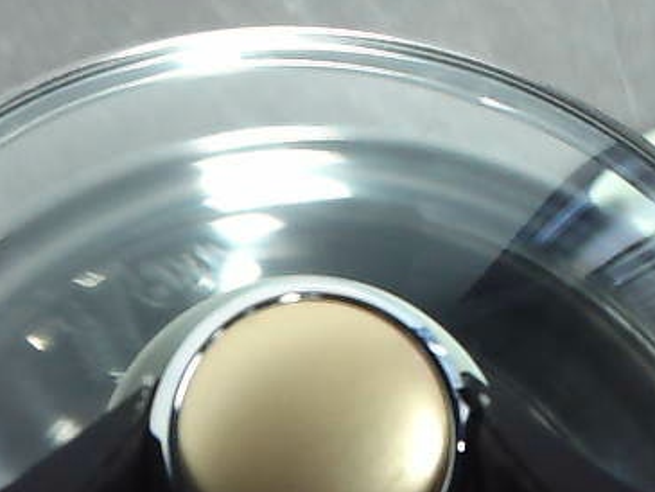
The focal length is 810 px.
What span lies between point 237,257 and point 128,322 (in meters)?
0.028

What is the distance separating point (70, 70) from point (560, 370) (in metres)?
0.126

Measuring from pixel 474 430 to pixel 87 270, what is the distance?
0.336ft

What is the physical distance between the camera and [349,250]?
7.28 inches

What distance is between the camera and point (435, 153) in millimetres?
186

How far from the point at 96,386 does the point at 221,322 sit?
7.9 centimetres

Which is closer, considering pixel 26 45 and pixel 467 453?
pixel 467 453

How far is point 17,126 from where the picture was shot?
0.568 ft

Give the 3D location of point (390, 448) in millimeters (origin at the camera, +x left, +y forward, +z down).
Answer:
(-8, 107, 26)

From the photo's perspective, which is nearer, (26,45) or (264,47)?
(264,47)

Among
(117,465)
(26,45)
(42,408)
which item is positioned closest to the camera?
(117,465)

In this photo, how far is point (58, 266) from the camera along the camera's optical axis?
179 millimetres

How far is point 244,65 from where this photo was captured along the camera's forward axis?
0.185 metres

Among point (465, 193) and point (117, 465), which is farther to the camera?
point (465, 193)

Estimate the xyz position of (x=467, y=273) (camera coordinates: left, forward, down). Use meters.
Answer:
(-0.032, 0.186, 0.006)

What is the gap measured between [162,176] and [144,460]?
0.087m

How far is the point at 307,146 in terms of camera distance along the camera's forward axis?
18.6 centimetres

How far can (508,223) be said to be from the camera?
0.607 ft

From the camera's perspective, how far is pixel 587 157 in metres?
0.182

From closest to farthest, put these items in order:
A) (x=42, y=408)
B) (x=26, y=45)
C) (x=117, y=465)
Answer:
(x=117, y=465) → (x=42, y=408) → (x=26, y=45)

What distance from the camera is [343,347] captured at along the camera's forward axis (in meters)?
0.112

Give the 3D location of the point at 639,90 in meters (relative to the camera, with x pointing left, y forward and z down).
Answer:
(-0.165, 0.436, -0.082)
